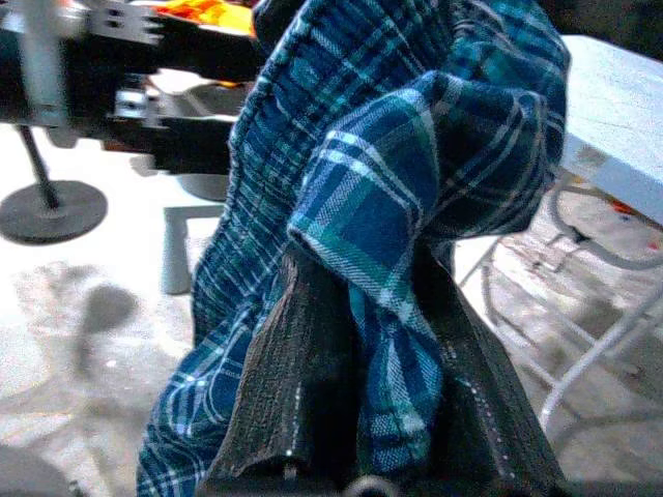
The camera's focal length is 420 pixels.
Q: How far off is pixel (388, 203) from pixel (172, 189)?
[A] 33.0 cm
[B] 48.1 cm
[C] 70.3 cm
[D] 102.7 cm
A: D
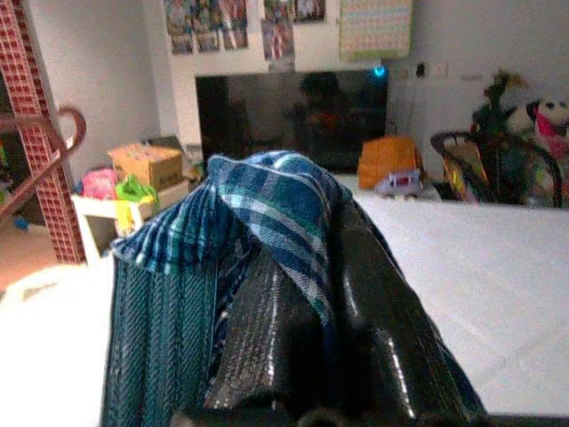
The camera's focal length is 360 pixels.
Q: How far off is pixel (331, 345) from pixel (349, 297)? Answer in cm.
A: 0.9 cm
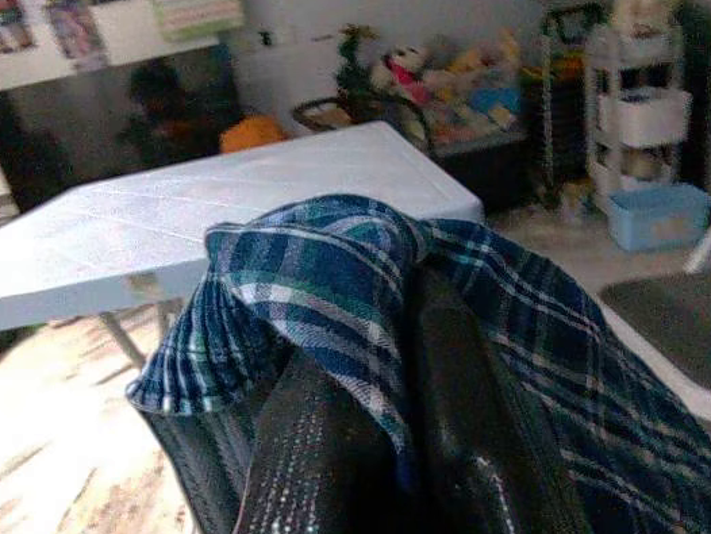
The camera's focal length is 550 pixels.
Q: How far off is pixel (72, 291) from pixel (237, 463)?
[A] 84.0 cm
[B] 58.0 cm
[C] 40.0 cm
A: B
